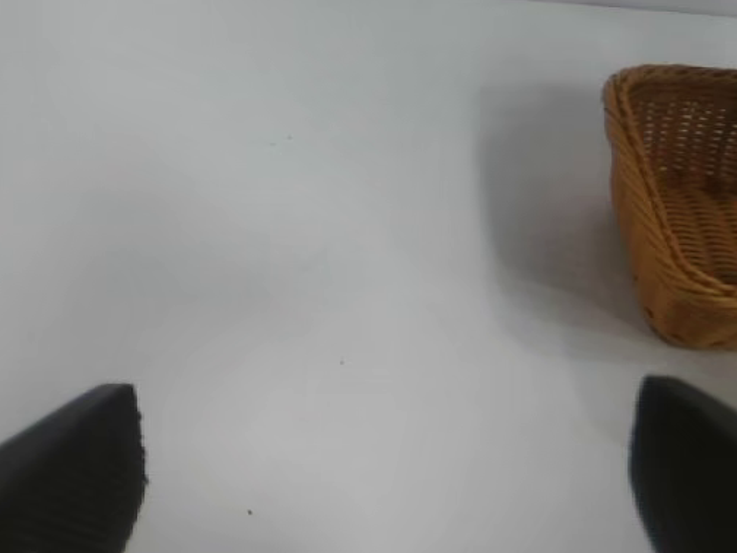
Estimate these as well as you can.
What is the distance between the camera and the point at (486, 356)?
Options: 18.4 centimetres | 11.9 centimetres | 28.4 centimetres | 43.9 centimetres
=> 43.9 centimetres
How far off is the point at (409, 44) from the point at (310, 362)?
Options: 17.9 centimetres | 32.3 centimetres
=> 32.3 centimetres
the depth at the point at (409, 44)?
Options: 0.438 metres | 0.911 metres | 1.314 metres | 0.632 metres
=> 0.632 metres
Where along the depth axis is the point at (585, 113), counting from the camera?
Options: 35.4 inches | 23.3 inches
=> 23.3 inches
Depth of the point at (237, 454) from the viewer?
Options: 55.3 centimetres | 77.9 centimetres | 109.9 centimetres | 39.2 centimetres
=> 39.2 centimetres
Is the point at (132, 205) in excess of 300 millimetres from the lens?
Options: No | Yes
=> Yes
